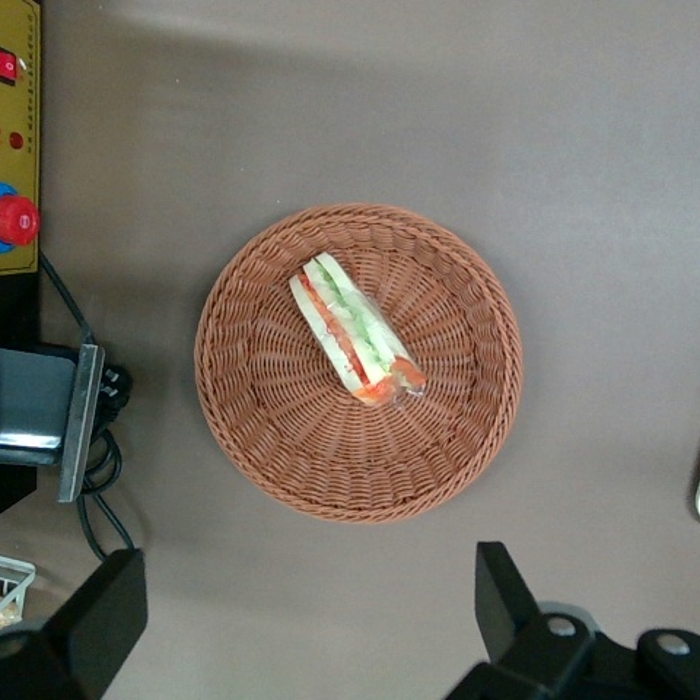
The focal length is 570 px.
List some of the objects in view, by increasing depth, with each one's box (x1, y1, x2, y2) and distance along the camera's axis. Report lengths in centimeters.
- wrapped sandwich: [290, 254, 427, 405]; 44.4 cm
- round brown wicker basket: [195, 204, 522, 522]; 55.7 cm

